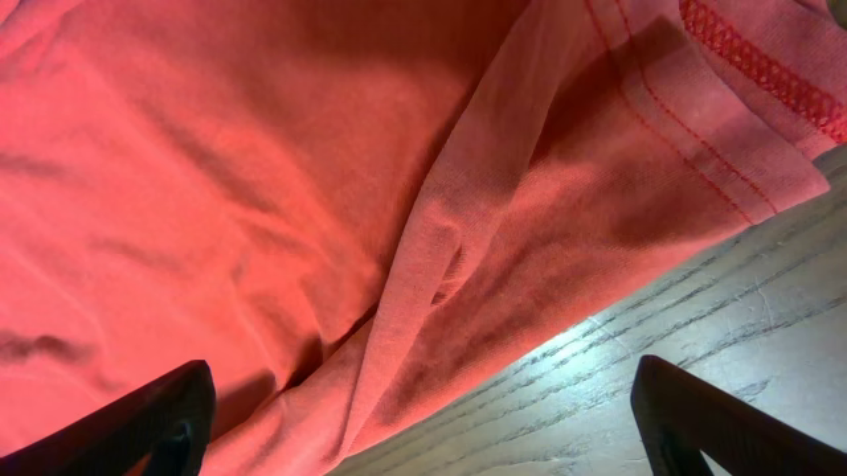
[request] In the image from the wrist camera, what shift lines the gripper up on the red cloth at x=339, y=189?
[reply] Left: 3.0 cm, up: 2.1 cm
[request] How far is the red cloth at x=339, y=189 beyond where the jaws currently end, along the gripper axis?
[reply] 7.9 cm
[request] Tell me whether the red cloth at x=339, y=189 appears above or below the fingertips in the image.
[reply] Above
